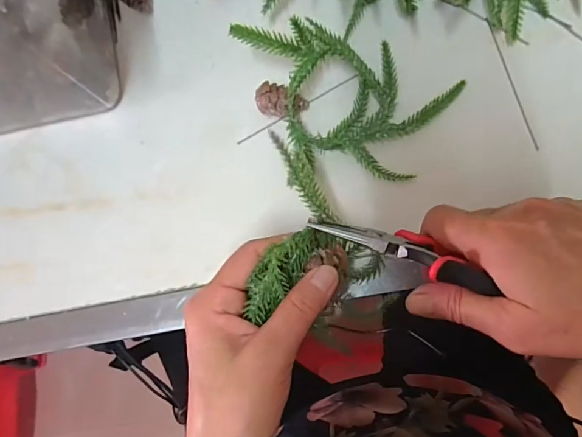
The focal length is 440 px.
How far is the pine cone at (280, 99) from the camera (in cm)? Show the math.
Endpoints: (255, 94), (308, 106)
Physical size ≈ 3.9 cm
Apparent size = sqrt((308 - 255)^2 + (106 - 94)^2) = 54 px
Depth = focal length * physical size / apparent size = 440 * 3.9 / 54 = 31.8 cm
